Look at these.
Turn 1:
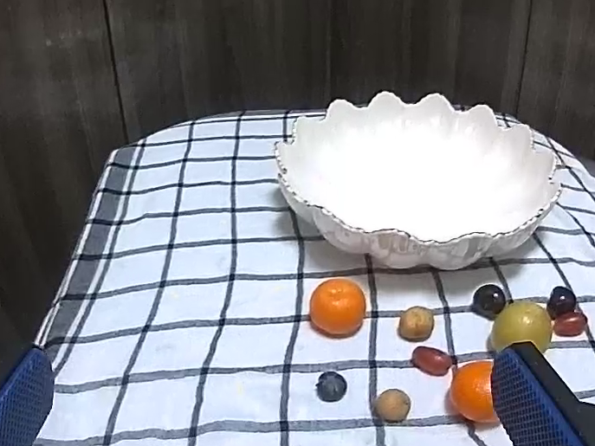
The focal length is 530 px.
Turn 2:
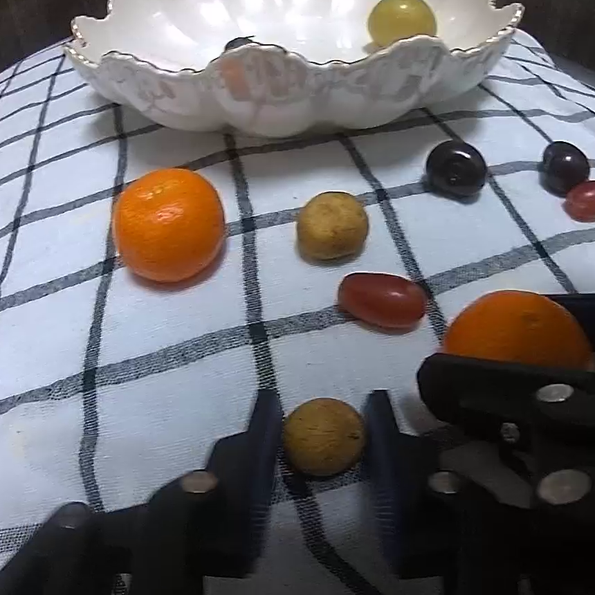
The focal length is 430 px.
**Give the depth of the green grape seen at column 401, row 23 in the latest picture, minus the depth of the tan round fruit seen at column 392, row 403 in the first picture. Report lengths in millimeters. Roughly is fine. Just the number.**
-90

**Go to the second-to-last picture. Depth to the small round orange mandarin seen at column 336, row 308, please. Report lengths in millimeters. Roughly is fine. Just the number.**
389

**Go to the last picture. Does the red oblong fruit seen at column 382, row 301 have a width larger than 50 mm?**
no

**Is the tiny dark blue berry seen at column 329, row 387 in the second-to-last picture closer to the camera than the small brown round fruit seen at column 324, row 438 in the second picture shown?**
no

